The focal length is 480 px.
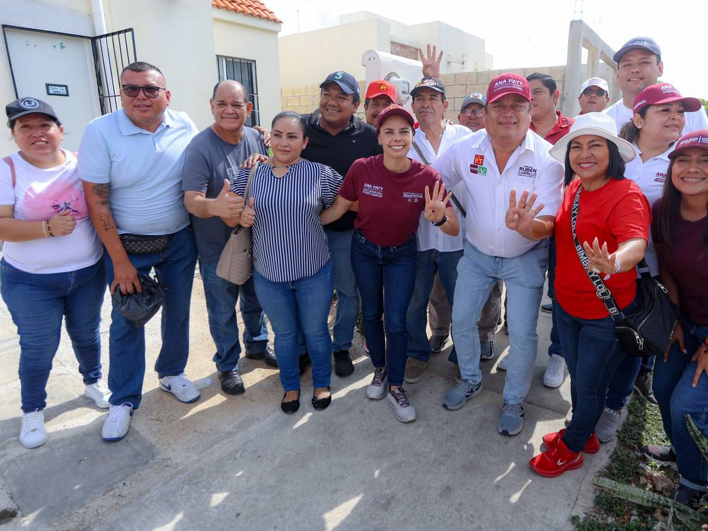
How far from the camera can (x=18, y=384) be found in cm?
345

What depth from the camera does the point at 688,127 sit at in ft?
10.3

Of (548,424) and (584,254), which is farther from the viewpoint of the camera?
(548,424)

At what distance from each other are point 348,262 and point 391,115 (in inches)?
45.7

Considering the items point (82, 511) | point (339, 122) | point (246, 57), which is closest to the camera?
point (82, 511)

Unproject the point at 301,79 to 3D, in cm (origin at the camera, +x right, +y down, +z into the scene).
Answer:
(-221, -774, 1967)

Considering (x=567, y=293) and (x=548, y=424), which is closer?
(x=567, y=293)

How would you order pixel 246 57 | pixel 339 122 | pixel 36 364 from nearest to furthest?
1. pixel 36 364
2. pixel 339 122
3. pixel 246 57

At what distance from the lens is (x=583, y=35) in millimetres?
9447

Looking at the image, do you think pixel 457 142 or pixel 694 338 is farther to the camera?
pixel 457 142

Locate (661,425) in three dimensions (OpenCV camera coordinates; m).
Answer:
(1.99, 1.04, 3.14)

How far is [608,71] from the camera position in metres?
11.2

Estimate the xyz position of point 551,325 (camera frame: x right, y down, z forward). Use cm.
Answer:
(194, 59, 474)

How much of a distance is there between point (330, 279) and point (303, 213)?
1.68ft

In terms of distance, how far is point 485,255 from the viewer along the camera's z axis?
3044 mm

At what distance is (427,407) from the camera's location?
10.9 ft

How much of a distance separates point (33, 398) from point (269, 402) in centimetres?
146

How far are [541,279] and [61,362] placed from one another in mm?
3706

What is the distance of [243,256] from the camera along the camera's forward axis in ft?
9.96

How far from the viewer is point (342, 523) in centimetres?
234

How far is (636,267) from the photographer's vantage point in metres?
2.45

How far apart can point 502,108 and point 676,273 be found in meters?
1.28

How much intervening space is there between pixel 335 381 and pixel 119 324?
159 cm
